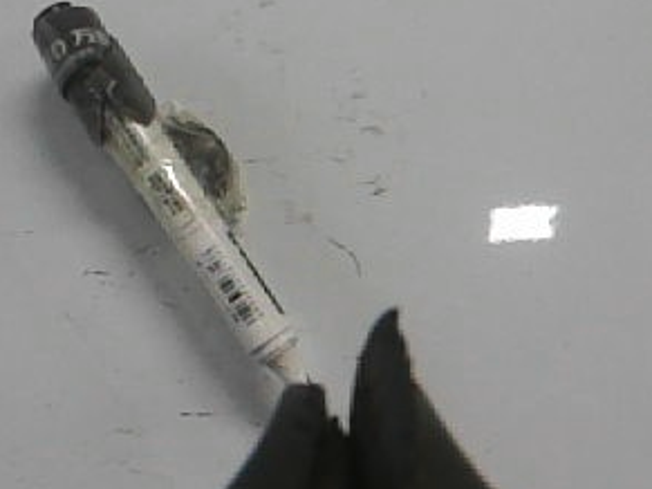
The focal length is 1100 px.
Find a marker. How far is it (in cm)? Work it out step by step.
Position in the image: (84, 59)
Edge pixels: (152, 209), (200, 177)
Span in the image = √((200 - 152)² + (209 - 177)²) = 58 px
Actual span ≈ 1.6 cm
Distance = focal length · actual span / span in the image = 1100 · 1.6 / 58 = 30.3 cm
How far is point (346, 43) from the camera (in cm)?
33.0
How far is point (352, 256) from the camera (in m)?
0.323
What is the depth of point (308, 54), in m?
0.330
